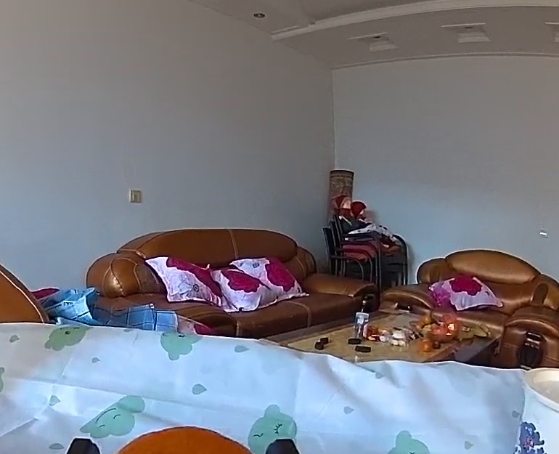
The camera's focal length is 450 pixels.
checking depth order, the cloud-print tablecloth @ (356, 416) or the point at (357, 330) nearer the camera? the cloud-print tablecloth @ (356, 416)
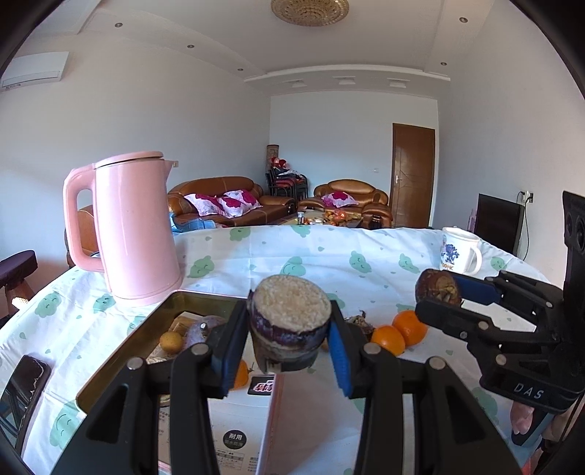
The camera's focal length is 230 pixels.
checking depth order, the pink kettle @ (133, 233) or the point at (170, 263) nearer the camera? the pink kettle @ (133, 233)
